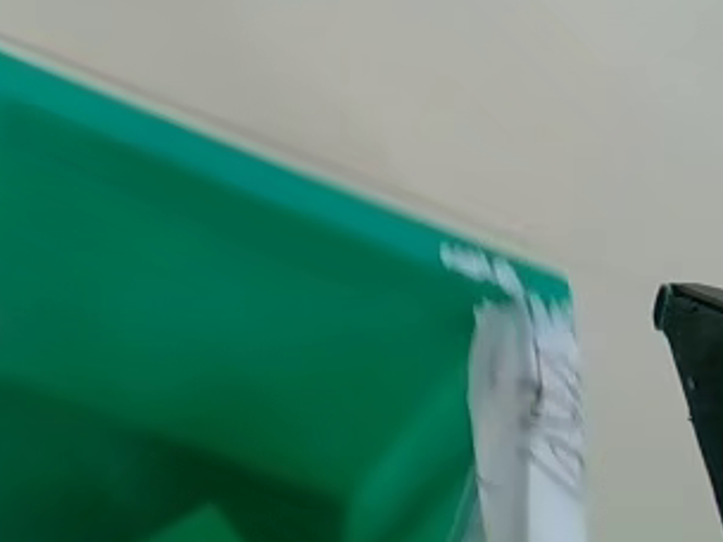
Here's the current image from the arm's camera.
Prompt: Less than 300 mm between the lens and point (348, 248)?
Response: Yep.

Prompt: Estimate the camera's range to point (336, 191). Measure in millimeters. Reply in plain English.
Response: The image puts point (336, 191) at a depth of 181 mm.

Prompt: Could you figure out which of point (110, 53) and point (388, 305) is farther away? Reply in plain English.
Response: Seen from the camera, of point (110, 53) and point (388, 305) the further one is point (110, 53).

